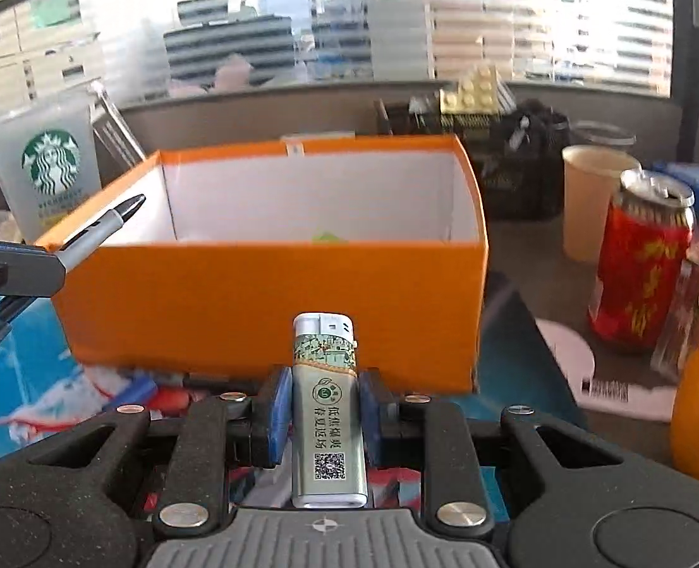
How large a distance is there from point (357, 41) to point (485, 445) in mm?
524

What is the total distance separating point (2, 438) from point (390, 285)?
28.0cm

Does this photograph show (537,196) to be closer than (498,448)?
No

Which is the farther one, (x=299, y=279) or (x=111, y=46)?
(x=111, y=46)

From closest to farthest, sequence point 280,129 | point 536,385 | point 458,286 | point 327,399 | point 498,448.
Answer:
point 498,448 → point 327,399 → point 458,286 → point 536,385 → point 280,129

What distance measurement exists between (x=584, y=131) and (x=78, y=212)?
0.550 metres

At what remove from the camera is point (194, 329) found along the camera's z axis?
0.271m

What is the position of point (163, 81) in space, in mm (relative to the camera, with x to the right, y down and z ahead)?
(-242, -265, 544)

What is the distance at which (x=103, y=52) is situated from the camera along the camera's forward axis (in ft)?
1.714

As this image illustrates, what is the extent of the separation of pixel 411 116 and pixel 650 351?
0.340m

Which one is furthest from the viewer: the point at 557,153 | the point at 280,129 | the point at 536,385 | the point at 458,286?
the point at 280,129

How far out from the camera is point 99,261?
25.7cm

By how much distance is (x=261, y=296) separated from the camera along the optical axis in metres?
0.252

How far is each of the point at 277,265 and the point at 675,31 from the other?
0.592 m

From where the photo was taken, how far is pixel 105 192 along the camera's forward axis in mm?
345

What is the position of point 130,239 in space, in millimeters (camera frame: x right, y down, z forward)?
(-196, -39, 391)

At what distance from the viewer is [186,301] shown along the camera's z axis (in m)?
0.261

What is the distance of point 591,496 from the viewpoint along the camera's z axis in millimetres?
59

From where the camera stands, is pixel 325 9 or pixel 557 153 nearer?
pixel 557 153

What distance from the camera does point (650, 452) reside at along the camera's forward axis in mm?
223

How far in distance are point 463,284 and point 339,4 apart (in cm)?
41.4

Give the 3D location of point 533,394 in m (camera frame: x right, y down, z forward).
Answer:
(0.115, 0.069, 0.272)

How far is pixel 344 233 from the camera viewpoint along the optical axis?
1.465ft
